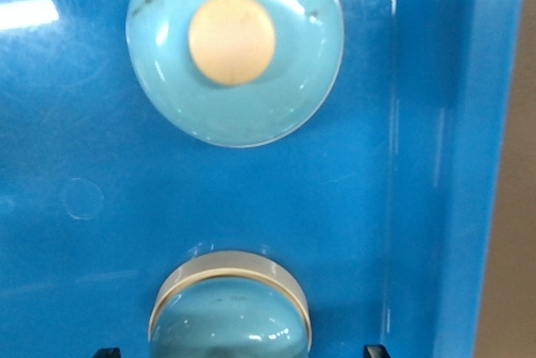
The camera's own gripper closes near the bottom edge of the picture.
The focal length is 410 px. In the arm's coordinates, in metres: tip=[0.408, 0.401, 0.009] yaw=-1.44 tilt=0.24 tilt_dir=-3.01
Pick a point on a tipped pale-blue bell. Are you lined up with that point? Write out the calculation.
Tipped pale-blue bell: pixel (229, 340)
Spot straight below the gripper: (242, 354)
Gap right in the image ≈ -0.002 m
Gap up in the image ≈ 0.024 m
Image right, in the arm's axes = (cos(yaw), sin(yaw)) = (cos(-1.44), sin(-1.44)) = (0.130, -0.991)
Image up, in the arm's axes = (-sin(yaw), cos(yaw)) = (0.991, 0.130)
Move = gap right × image right + gap up × image up = -0.002 × (0.130, -0.991) + 0.024 × (0.991, 0.130) = (0.024, 0.005) m
Target = tip + move = (0.408, 0.401) + (0.024, 0.005) = (0.432, 0.406) m
Length of the move = √(0.024² + 0.005²) = 0.025 m
Lined up (within 0.02 m)? 0.025 ≥ 0.02, so no
